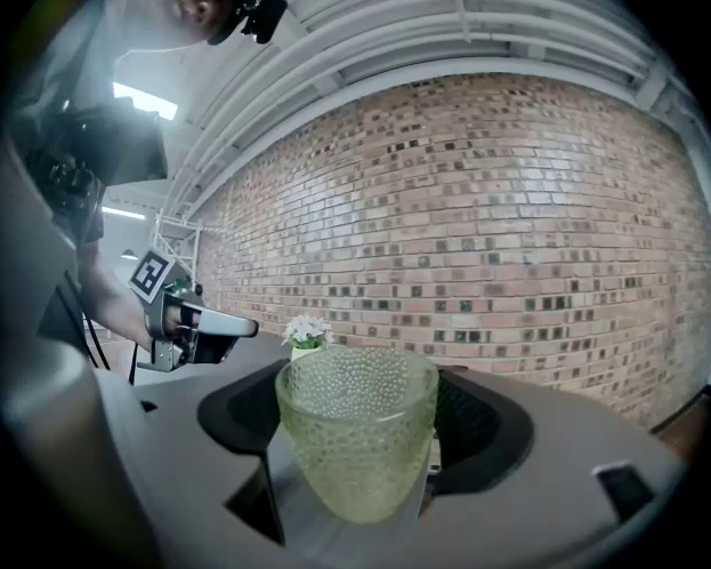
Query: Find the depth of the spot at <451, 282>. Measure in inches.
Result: about 24.7 in
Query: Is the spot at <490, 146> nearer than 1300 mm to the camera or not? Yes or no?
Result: yes
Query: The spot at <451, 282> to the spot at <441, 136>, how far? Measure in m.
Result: about 0.716 m
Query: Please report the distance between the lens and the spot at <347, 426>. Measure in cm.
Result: about 5.2 cm
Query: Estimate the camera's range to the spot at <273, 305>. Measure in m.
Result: about 1.078 m
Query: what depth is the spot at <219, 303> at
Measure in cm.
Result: about 148.7 cm
